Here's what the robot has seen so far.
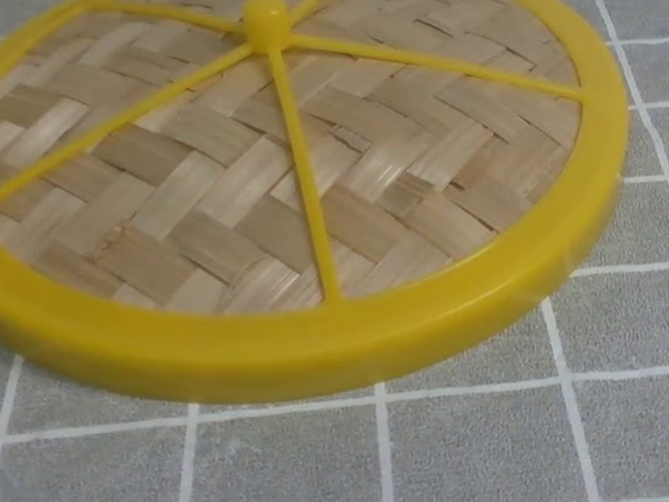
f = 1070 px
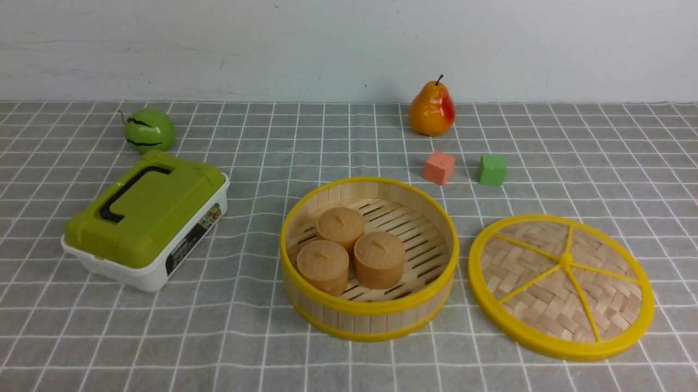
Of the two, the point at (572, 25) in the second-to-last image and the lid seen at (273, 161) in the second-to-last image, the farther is the point at (572, 25) in the second-to-last image.
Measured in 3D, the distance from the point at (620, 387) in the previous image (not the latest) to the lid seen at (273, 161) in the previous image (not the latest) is 12.0 cm.
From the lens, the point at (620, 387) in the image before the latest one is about 27.8 cm away.
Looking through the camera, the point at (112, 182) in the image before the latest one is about 32.4 cm away.
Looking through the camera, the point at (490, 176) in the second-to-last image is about 31.3 cm away.
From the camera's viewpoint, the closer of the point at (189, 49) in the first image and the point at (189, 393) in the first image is the point at (189, 393) in the first image.
